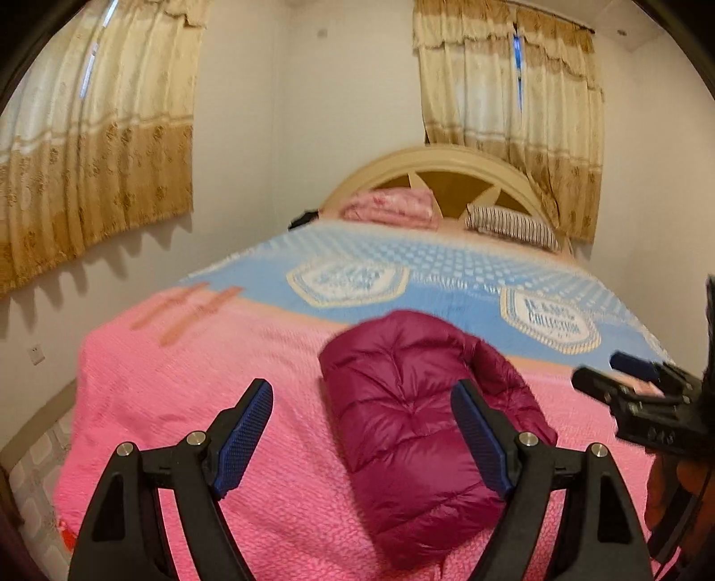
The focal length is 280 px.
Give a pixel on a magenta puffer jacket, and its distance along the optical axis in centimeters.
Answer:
(416,411), 23.8 centimeters

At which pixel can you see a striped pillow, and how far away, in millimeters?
[514,226], 1399 millimeters

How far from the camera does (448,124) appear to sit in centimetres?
154.3

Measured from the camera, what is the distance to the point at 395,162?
1.754 m

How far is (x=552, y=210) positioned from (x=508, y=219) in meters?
0.467

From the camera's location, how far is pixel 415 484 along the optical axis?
6.92 inches

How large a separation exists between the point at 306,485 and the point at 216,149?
6.305 feet

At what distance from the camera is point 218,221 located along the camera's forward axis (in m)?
1.670

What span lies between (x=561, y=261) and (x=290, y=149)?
215.3 cm

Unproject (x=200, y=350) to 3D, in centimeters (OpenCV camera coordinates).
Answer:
(-27.8, 7.7, 42.2)

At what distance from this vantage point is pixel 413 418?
0.229 m

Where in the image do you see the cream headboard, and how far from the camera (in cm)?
[447,166], 164.0 cm

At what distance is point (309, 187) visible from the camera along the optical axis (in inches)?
82.24

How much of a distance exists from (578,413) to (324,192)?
7.067 feet

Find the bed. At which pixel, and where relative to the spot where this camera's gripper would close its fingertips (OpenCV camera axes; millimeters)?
(188,402), offset (-239, 100, 185)

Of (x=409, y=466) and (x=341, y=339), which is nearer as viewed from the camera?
(x=409, y=466)

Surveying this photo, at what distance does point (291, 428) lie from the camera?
30.6 centimetres

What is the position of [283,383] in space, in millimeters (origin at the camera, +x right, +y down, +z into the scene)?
(-109, 111, 378)

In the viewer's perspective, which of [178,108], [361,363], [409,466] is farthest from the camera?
[178,108]

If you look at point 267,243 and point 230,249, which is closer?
point 267,243

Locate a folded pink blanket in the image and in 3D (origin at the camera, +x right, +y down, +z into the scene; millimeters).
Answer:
(393, 208), at (198, -554, 1474)

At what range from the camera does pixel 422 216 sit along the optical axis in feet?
4.785
